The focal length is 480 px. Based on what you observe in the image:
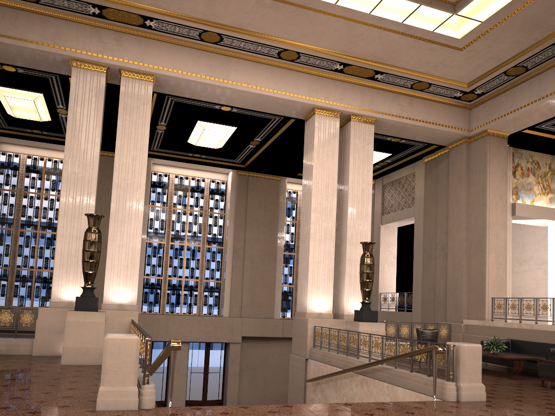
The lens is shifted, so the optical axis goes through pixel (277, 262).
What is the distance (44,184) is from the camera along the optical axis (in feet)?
55.1

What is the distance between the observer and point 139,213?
10.7 meters

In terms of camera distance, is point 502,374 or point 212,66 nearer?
point 502,374

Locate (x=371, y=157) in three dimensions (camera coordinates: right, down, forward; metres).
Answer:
(2.51, -2.80, 12.75)

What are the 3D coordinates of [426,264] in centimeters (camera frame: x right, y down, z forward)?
(479, 6, 1537)

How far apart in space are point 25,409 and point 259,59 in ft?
31.2

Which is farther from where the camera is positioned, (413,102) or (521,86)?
(413,102)

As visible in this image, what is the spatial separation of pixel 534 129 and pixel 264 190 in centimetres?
947

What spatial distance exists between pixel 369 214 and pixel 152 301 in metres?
9.16

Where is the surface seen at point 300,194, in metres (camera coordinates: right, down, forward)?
(0.97, -2.85, 20.01)

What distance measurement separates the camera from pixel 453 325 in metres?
13.4

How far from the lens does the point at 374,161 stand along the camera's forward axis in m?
16.4

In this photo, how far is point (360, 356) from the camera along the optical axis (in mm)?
9349

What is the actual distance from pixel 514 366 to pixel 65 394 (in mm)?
8150

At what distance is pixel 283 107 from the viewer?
1238 centimetres

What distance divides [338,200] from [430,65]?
4.00 meters

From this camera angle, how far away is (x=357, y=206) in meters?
12.5

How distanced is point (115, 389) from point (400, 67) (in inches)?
408

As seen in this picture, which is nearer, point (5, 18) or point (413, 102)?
point (5, 18)

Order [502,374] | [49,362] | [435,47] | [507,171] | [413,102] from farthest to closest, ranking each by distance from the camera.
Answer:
[507,171], [413,102], [435,47], [502,374], [49,362]

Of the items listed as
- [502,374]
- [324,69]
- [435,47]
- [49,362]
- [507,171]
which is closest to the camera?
[49,362]

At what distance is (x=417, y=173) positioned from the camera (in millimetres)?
16219

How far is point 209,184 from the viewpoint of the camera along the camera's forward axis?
738 inches
